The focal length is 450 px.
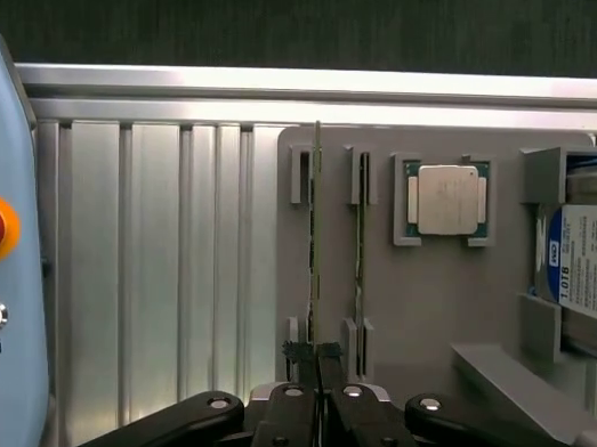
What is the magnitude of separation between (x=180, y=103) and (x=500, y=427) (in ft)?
0.863

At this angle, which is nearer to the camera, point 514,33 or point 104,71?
point 104,71

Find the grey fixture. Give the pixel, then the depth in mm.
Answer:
[432, 315], 296 mm

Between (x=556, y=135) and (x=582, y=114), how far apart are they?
2.7cm

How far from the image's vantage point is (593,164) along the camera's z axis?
0.793 feet

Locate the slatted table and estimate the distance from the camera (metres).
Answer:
(159, 255), 0.297 metres

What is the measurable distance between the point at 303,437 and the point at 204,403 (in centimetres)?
2.6

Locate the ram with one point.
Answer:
[315,233]

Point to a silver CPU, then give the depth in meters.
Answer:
(446, 200), 0.279 meters

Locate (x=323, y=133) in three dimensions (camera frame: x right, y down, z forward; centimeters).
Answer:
(1.6, -5.8, 29.0)

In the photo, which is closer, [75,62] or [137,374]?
[137,374]

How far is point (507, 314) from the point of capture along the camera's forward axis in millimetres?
298

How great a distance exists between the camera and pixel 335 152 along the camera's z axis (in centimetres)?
29.0

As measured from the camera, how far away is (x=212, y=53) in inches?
43.47

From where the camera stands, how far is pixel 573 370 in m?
0.305

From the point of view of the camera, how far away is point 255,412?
10.6 centimetres

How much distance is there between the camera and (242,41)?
110.8 centimetres

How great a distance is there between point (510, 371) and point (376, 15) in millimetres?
1063

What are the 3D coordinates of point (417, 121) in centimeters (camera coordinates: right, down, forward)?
(7.9, -6.8, 29.8)

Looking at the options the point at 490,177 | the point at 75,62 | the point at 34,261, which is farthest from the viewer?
the point at 75,62

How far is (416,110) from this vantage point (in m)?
0.299
